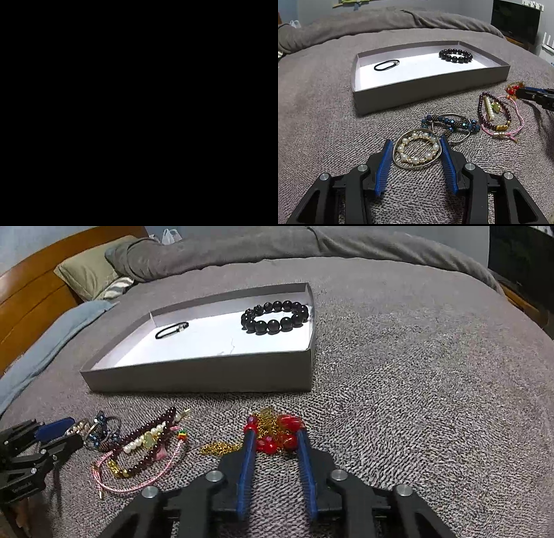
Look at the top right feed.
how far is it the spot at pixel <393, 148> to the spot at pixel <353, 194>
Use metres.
It's about 0.070 metres.

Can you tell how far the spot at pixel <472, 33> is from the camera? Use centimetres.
About 67.7 centimetres from the camera.

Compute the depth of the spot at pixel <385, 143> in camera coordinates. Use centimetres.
11.0 centimetres from the camera.

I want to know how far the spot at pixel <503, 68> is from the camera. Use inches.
8.2 inches or so.

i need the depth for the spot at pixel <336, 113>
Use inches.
Its depth is about 6.6 inches.

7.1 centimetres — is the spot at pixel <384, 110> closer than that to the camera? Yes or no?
no

